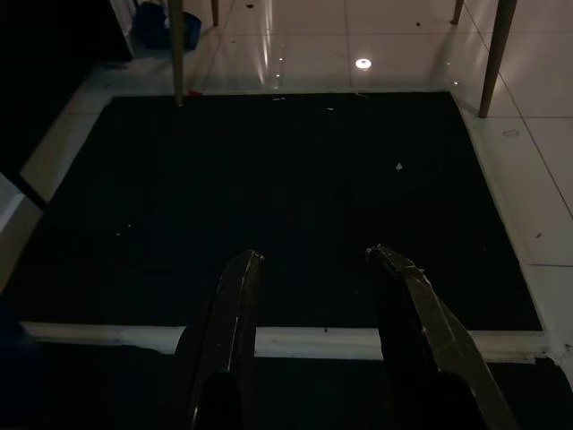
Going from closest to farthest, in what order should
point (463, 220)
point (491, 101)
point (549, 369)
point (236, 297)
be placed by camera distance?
point (236, 297)
point (549, 369)
point (463, 220)
point (491, 101)

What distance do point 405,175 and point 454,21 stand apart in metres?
0.915

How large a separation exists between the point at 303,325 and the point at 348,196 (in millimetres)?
369

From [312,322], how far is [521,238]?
559mm

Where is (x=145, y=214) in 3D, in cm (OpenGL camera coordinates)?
(-38.7, -0.1, -99.0)

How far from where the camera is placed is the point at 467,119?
1.159m

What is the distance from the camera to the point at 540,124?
1.136 meters

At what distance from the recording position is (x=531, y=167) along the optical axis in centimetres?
103.3

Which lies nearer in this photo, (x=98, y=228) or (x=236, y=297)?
(x=236, y=297)

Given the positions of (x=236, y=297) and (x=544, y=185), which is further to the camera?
(x=544, y=185)

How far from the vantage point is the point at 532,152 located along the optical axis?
106.6 cm

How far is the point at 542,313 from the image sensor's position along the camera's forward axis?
786mm

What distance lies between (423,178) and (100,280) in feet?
2.854

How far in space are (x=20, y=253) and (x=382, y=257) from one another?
3.626 ft

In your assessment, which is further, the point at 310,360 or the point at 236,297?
the point at 310,360

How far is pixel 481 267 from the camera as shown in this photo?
0.847 m

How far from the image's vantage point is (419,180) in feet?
3.302

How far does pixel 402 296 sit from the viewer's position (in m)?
0.082

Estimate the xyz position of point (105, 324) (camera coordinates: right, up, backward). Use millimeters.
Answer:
(-414, -249, -826)

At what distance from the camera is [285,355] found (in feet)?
2.467

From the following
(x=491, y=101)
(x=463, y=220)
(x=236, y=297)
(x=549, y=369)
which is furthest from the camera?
(x=491, y=101)

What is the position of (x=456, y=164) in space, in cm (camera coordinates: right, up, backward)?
(47.3, 14.1, -104.0)

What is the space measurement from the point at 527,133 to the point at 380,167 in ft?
1.597
